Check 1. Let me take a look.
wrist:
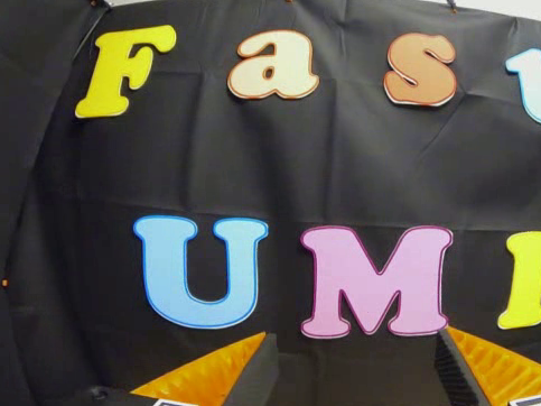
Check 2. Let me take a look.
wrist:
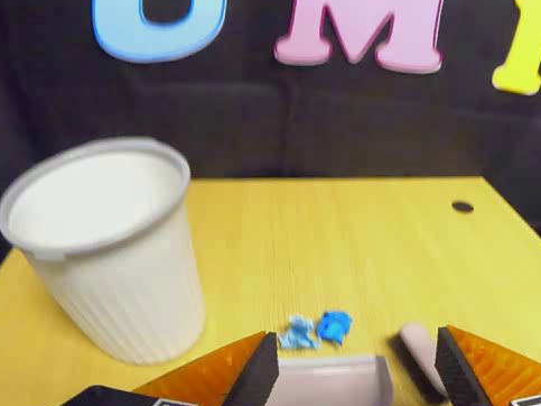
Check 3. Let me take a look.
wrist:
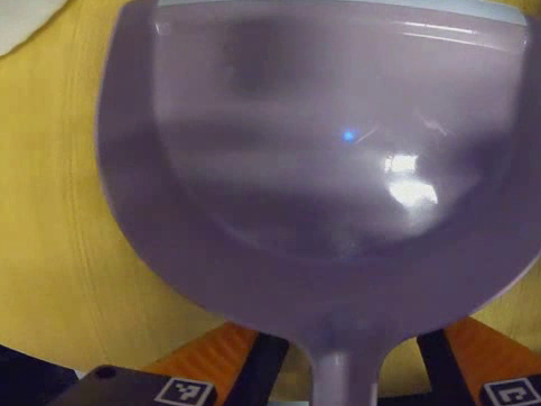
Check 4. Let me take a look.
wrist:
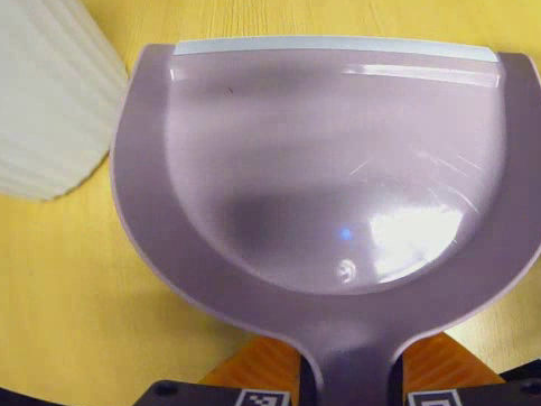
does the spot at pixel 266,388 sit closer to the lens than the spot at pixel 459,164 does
yep
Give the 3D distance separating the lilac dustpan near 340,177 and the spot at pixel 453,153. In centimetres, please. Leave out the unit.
5.3
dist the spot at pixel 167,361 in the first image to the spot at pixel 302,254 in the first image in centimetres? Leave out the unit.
41.2
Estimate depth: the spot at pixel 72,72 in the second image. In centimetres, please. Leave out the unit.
51.9
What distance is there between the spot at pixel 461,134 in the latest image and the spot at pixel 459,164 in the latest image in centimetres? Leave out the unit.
1.6
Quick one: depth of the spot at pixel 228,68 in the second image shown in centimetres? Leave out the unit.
53.3
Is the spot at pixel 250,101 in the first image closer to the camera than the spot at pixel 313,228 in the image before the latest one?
nope
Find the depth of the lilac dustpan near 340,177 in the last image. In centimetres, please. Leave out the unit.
15.5
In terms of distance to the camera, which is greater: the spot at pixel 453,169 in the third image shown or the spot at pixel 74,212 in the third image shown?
spot at pixel 74,212 in the third image shown
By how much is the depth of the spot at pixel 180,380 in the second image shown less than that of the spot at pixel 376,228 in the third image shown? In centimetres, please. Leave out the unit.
6.4
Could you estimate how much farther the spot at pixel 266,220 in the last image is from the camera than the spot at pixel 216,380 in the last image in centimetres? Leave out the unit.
6.0
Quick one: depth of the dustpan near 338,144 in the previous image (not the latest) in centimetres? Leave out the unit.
16.2
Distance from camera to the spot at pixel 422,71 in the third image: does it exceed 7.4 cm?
yep
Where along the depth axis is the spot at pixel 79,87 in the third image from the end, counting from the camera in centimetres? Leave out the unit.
53.8
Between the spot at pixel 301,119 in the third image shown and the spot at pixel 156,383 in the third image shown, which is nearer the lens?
spot at pixel 156,383 in the third image shown
